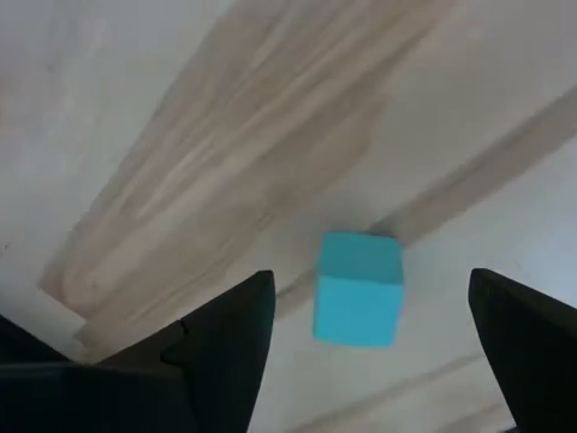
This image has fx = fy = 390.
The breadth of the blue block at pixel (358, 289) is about 30 mm.
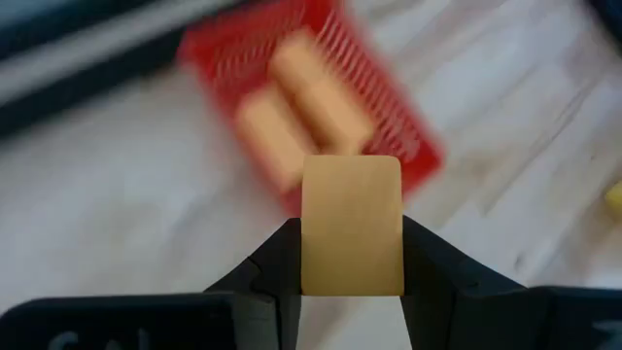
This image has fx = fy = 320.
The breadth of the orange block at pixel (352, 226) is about 29 mm.
